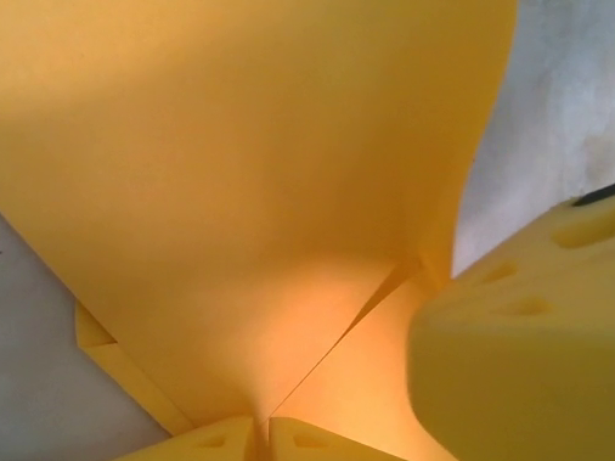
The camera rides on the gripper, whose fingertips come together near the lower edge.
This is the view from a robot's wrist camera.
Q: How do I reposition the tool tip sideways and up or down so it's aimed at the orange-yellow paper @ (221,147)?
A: Left by 0.7 centimetres, up by 5.3 centimetres.
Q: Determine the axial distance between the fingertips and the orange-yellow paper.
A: 1.7 centimetres.
